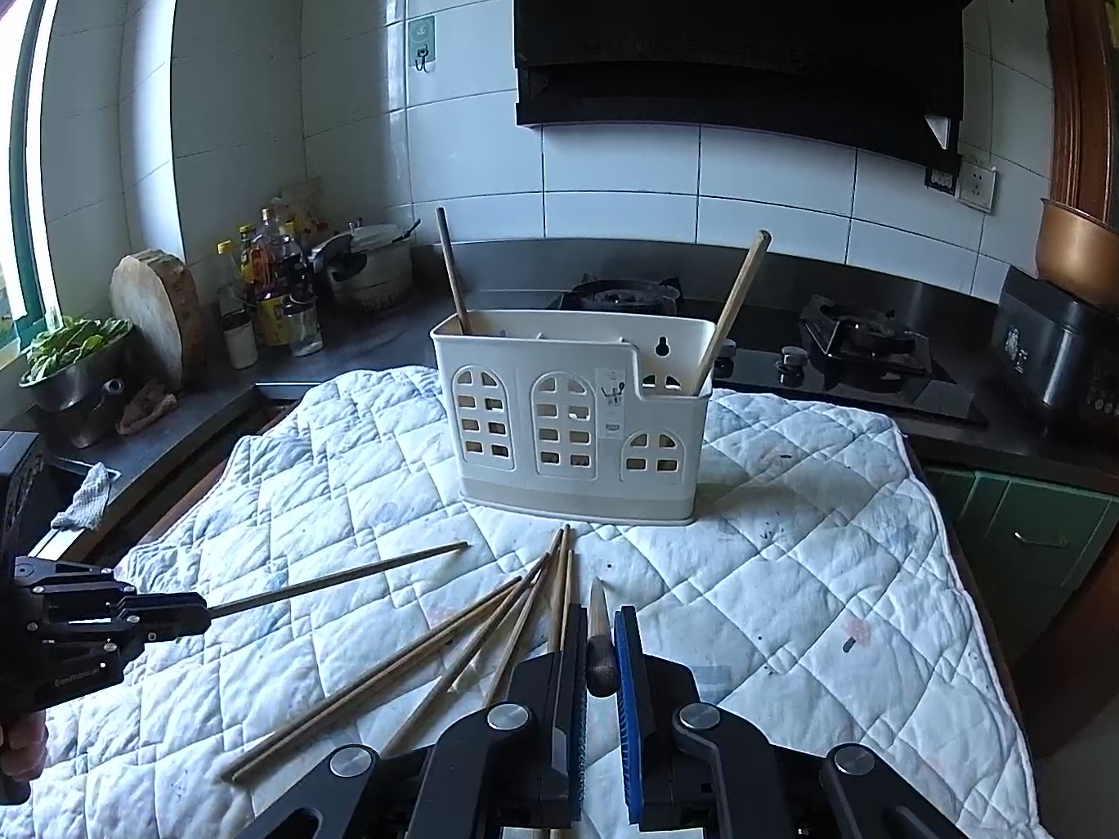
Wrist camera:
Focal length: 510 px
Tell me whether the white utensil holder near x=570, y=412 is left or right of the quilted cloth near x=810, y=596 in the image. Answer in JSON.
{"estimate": "left"}

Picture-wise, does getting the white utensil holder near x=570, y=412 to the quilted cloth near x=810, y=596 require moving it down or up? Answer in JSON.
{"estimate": "down"}

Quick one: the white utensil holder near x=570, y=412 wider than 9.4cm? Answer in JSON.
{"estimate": true}

